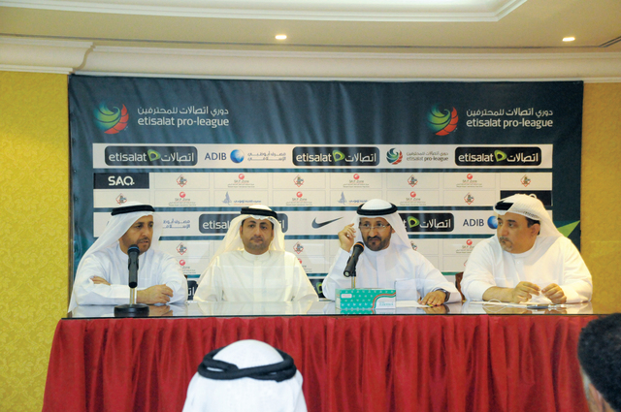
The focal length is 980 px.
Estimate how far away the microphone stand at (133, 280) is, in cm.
431.9
